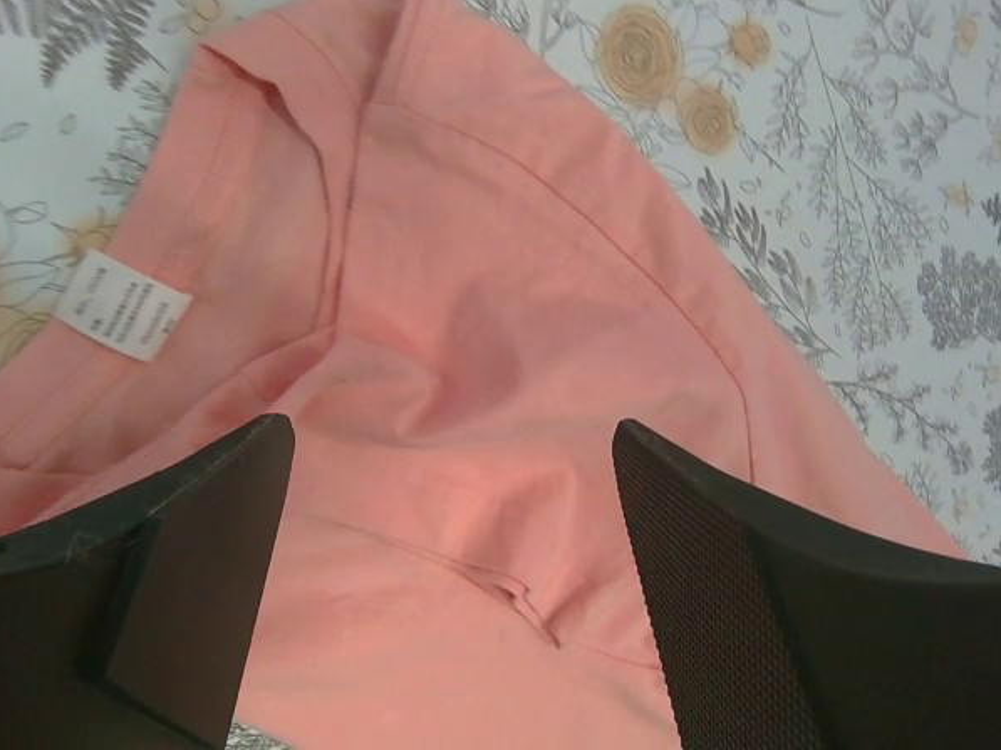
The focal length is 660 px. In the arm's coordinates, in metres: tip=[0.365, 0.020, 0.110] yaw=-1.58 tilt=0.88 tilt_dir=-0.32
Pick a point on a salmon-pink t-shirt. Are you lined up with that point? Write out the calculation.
Salmon-pink t-shirt: at (438, 267)
Where the gripper would land if it went straight down: (359, 391)
Offset right in the picture ≈ 0.030 m
Offset up in the picture ≈ 0.045 m
Picture right, in the arm's axes = (cos(yaw), sin(yaw)) = (cos(-1.58), sin(-1.58)) = (-0.009, -1.000)
Picture up, in the arm's axes = (-sin(yaw), cos(yaw)) = (1.000, -0.009)
Move = offset right · picture right + offset up · picture up = 0.030 · (-0.009, -1.000) + 0.045 · (1.000, -0.009) = (0.045, -0.030) m
New position = tip + move = (0.365, 0.020) + (0.045, -0.030) = (0.410, -0.010) m
Length of the move = √(0.045² + (-0.030)²) = 0.054 m
Lined up (within 0.02 m)? 0.054 ≥ 0.02, so no
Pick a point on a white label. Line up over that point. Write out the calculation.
White label: at (128, 312)
Where the gripper would land if it went straight down: (359, 391)
Offset right in the picture ≈ -0.075 m
Offset up in the picture ≈ 0.028 m
Picture right, in the arm's axes = (cos(yaw), sin(yaw)) = (cos(-1.58), sin(-1.58)) = (-0.009, -1.000)
Picture up, in the arm's axes = (-sin(yaw), cos(yaw)) = (1.000, -0.009)
Move = offset right · picture right + offset up · picture up = -0.075 · (-0.009, -1.000) + 0.028 · (1.000, -0.009) = (0.029, 0.075) m
New position = tip + move = (0.365, 0.020) + (0.029, 0.075) = (0.394, 0.095) m
Length of the move = √(0.029² + 0.075²) = 0.080 m
Lined up before the move (within 0.02 m)? 0.080 ≥ 0.02, so no
